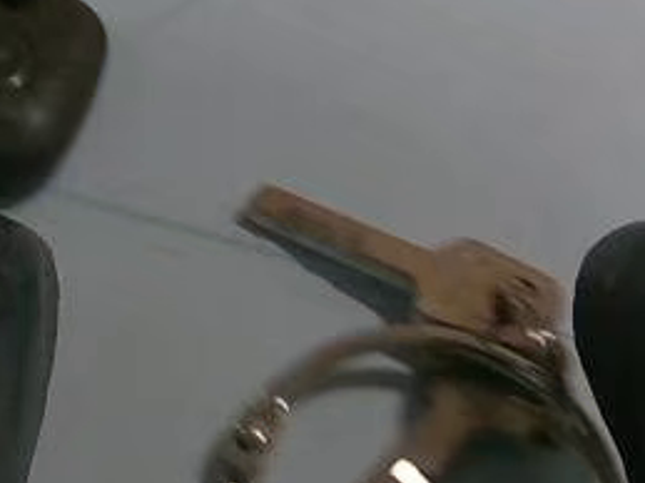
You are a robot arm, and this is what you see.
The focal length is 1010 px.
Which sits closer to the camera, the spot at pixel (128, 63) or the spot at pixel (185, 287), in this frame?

the spot at pixel (185, 287)

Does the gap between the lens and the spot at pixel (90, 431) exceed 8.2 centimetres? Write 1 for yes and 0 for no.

1

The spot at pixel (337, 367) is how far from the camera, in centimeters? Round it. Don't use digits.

twelve centimetres

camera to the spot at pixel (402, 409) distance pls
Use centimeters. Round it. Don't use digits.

eleven centimetres

